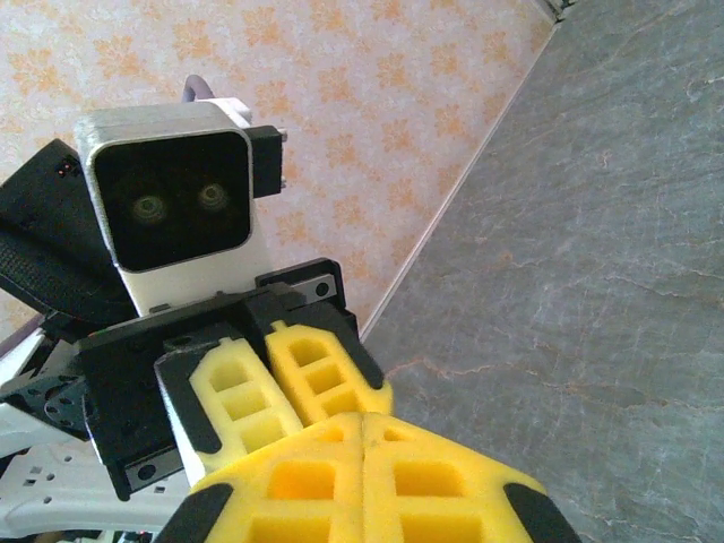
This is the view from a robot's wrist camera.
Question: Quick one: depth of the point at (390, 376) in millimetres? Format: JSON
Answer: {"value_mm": 564}

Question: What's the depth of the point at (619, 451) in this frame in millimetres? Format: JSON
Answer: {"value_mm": 305}

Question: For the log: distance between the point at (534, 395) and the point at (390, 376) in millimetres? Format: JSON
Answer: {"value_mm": 218}

